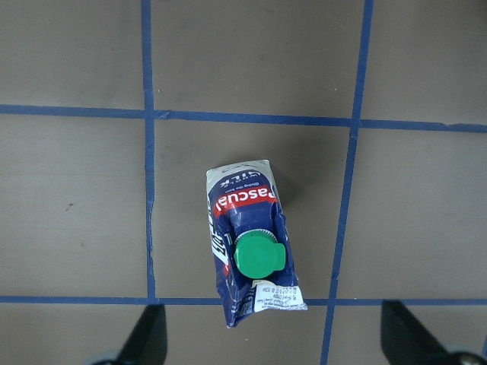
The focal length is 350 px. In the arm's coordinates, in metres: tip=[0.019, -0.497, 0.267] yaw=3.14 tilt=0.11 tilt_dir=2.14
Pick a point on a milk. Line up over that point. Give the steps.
Milk: pixel (247, 244)
Going straight down, the gripper lands at: (255, 244)
Gap right in the image ≈ -0.006 m
Gap up in the image ≈ -0.001 m
Image right, in the arm's axes = (cos(yaw), sin(yaw)) = (cos(3.14), sin(3.14)) = (-1.000, 0.002)
Image up, in the arm's axes = (-sin(yaw), cos(yaw)) = (-0.002, -1.000)
Move = gap right × image right + gap up × image up = -0.006 × (-1.000, 0.002) + (-0.001) × (-0.002, -1.000) = (0.006, 0.001) m
Target = tip + move = (0.019, -0.497) + (0.006, 0.001) = (0.025, -0.496) m
Distance to move = √(0.006² + 0.001²) = 0.006 m
Lined up to begin with (within 0.02 m)? 0.006 < 0.02, so yes
